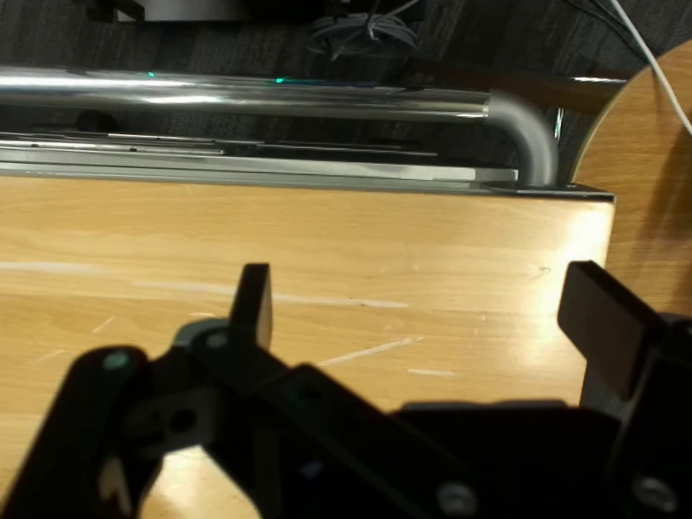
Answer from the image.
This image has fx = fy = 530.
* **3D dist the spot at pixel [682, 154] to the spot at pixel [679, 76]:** 6.6cm.
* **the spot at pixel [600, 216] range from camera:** 34.2cm.
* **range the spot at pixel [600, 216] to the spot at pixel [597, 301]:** 22.4cm.
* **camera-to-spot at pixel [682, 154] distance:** 47.1cm.
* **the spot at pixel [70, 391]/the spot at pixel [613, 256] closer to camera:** The spot at pixel [70, 391].
